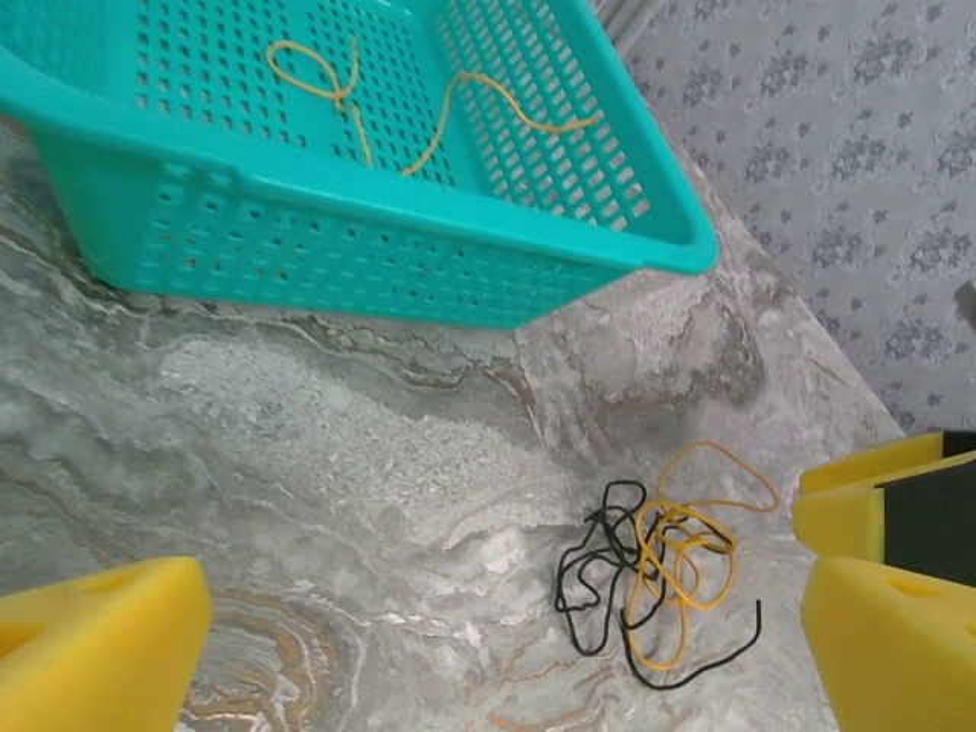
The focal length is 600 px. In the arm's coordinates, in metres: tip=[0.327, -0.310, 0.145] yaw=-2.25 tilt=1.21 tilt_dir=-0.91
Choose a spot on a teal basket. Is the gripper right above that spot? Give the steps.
Teal basket: at (229, 171)
Going straight down, the gripper lands at: (284, 717)
Offset right in the image ≈ -0.063 m
Offset up in the image ≈ 0.091 m
Image right, in the arm's axes = (cos(yaw), sin(yaw)) = (cos(-2.25), sin(-2.25)) = (-0.628, -0.778)
Image up, in the arm's axes = (-sin(yaw), cos(yaw)) = (0.778, -0.628)
Move = offset right · image right + offset up · image up = -0.063 · (-0.628, -0.778) + 0.091 · (0.778, -0.628) = (0.110, -0.008) m
Goal = tip + move = (0.327, -0.310) + (0.110, -0.008) = (0.437, -0.318) m
Length of the move = √(0.110² + (-0.008)²) = 0.110 m
Lined up (within 0.02 m)? 0.110 ≥ 0.02, so no
